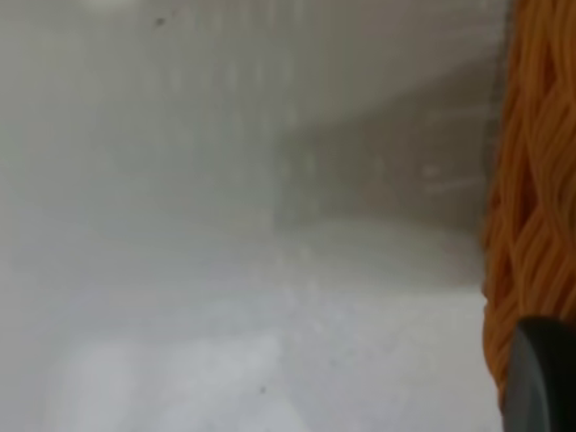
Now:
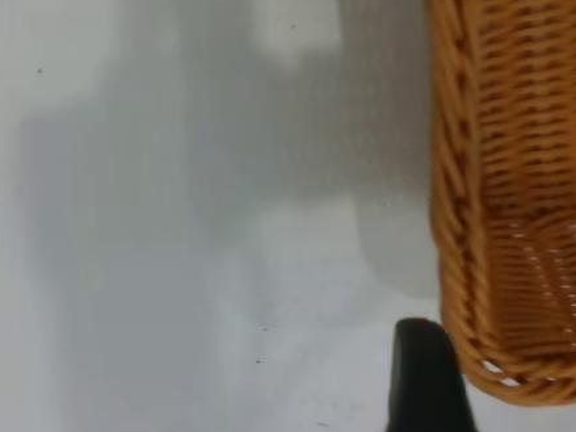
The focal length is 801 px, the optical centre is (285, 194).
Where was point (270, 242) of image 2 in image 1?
[89, 401]
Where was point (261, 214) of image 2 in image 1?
[74, 353]
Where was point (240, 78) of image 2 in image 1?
[46, 93]
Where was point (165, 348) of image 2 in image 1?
out of view
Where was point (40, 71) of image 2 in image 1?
out of view
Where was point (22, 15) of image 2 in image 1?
out of view
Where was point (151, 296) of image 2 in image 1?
out of view
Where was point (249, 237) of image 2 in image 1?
[48, 393]
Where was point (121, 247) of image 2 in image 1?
out of view
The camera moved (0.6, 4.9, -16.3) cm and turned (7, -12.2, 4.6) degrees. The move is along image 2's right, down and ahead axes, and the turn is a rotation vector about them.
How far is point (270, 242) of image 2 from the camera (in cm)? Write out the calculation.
Match in image 1: (89, 401)
Lens distortion: small
Corrected for the turn = (89, 401) rotated by (-7, 12.2, -4.6) degrees = (280, 511)
Disparity in y = 511 - 242 = 269 px
Pixels from centre = 511 - 194 = 317 px
Depth = (focal length × move down - pixels from centre × move ahead) / disparity = (801 × 4.9 - 317 × (-16.3)) / 269 = (3924.9 - (-5167.1)) / 269 = 9092 / 269 = 33.8 cm
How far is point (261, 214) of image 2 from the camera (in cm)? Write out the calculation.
Match in image 1: (74, 353)
Lens distortion: small
Corrected for the turn = (74, 353) rotated by (-7, 12.2, -4.6) degrees = (263, 461)
Disparity in y = 461 - 214 = 247 px
Pixels from centre = 461 - 194 = 267 px
Depth = (focal length × move down - pixels from centre × move ahead) / disparity = (801 × 4.9 - 267 × (-16.3)) / 247 = (3924.9 - (-4352.1)) / 247 = 8277 / 247 = 33.5 cm
